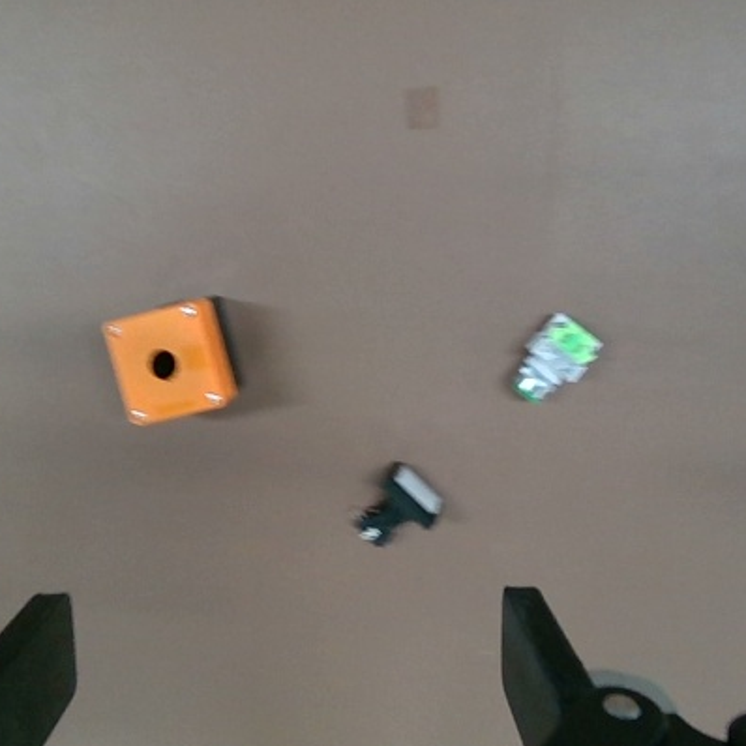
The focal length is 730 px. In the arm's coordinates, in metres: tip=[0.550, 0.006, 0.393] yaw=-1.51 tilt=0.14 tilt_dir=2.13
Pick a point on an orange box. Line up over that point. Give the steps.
Orange box: pixel (171, 360)
Where the gripper would land: (386, 333)
Error right in the picture ≈ -0.153 m
Error up in the picture ≈ -0.011 m
Picture right, in the arm's axes = (cos(yaw), sin(yaw)) = (cos(-1.51), sin(-1.51)) = (0.061, -0.998)
Picture up, in the arm's axes = (-sin(yaw), cos(yaw)) = (0.998, 0.061)
Move = error right × picture right + error up × picture up = -0.153 × (0.061, -0.998) + (-0.011) × (0.998, 0.061) = (-0.020, 0.152) m
Target = tip + move = (0.550, 0.006) + (-0.020, 0.152) = (0.530, 0.158) m
Length of the move = √((-0.020)² + 0.152²) = 0.153 m
Already lined up (within 0.02 m)? 0.153 ≥ 0.02, so no
